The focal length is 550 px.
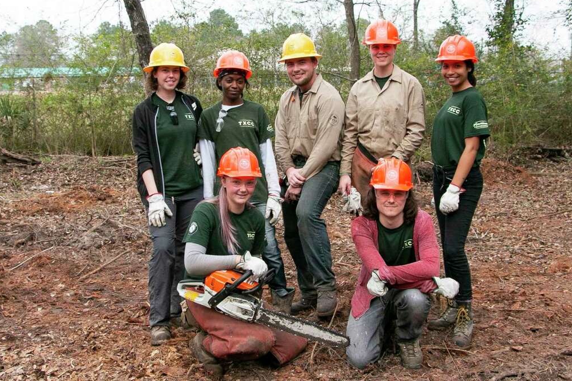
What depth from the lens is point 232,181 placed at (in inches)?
132

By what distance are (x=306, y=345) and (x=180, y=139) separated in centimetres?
164

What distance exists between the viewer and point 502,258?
5.64 metres

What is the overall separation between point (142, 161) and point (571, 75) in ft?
29.6

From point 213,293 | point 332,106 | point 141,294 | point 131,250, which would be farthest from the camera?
point 131,250

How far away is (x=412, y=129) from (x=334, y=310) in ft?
4.65

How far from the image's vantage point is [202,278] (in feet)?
11.2

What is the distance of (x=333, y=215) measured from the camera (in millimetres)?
7430

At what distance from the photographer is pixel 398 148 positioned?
3.74 metres

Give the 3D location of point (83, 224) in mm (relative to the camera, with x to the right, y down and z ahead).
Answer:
(-2475, 421, 6674)

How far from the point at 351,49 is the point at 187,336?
22.3ft

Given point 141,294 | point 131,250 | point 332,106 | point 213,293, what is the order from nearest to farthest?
point 213,293 < point 332,106 < point 141,294 < point 131,250

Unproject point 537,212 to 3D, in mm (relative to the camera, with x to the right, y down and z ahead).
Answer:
(3412, 298, 7456)

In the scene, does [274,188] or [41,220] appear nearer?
[274,188]

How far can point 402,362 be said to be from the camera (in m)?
3.50

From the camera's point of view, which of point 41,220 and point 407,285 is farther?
point 41,220

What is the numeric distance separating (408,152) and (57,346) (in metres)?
2.70

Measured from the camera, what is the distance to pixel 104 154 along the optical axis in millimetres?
10252

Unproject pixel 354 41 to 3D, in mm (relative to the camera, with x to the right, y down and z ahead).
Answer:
(1144, -2487, 9098)

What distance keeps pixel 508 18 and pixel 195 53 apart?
6.53 m

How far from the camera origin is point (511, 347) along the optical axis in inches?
142

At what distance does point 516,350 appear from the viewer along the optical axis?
3.55m
